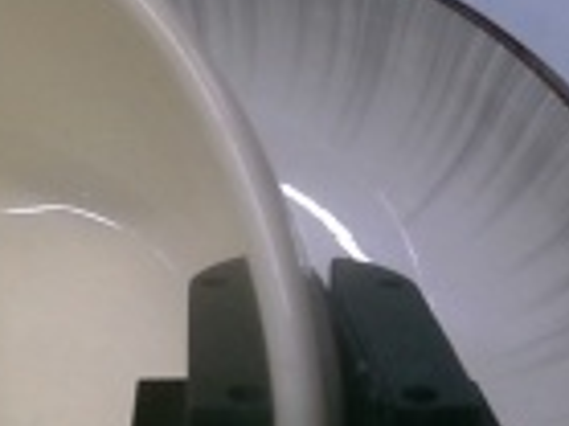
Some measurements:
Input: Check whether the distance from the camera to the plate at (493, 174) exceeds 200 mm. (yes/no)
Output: No.
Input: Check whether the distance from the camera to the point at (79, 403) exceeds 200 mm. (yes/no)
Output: No.
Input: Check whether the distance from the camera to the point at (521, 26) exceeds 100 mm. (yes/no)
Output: Yes.
